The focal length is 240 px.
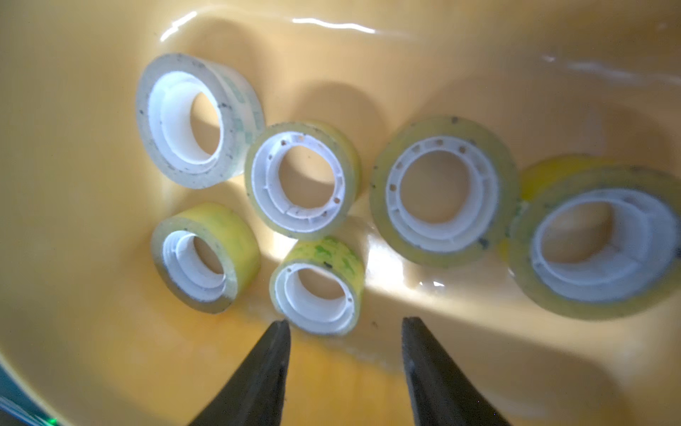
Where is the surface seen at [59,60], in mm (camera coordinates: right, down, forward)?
(-87, -43, 74)

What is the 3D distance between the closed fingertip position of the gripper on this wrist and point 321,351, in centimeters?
2.4

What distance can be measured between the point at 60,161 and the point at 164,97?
40 millimetres

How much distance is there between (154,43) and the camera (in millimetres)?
90

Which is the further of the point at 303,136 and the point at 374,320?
the point at 374,320

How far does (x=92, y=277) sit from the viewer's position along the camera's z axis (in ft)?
0.31

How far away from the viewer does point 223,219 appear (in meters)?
0.10

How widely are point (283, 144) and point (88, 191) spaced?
0.08 metres

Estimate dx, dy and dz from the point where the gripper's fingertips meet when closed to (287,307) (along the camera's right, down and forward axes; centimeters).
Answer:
(-2.2, -1.1, 0.5)

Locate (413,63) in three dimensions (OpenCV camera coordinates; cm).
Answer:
(2.5, -4.4, 7.9)

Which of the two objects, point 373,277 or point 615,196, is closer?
point 615,196

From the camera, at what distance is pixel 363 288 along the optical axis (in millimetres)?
110

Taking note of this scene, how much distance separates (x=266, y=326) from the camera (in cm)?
11.6

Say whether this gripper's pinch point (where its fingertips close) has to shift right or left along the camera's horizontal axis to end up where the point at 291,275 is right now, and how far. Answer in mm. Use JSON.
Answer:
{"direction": "left", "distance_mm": 21}

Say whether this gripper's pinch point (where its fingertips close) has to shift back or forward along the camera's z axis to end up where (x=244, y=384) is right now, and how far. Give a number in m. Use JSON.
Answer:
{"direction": "back", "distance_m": 0.033}

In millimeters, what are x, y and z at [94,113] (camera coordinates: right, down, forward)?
(-88, -31, 86)

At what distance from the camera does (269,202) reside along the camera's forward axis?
0.09 m

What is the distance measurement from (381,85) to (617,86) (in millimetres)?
67

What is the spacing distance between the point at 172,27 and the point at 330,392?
14.9 cm

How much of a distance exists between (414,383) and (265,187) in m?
0.08

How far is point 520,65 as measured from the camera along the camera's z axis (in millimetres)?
72

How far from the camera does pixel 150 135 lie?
85 millimetres

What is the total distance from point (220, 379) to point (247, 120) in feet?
0.31

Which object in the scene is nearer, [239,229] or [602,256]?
[602,256]

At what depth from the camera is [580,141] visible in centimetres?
7.4
